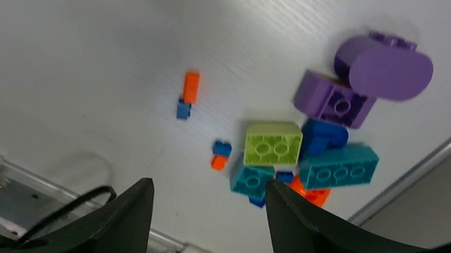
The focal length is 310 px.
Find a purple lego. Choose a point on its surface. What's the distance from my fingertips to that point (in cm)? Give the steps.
Where the fingertips would meet: pixel (208, 184), depth ≈ 14.9 cm
Purple lego: pixel (324, 99), depth ≈ 24.1 cm
Forward = object depth - fingertip depth = 24.1 - 14.9 = 9.2 cm
Right of the fingertips ≈ 8.9 cm
Down from the fingertips ≈ -5.3 cm
Total distance = sqrt(forward^2 + right^2 + down^2) = sqrt(9.2^2 + 8.9^2 + (-5.3)^2) = 13.9 cm
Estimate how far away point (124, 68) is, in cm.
24.5
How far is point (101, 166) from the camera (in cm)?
29.3
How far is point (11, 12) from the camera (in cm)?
22.1
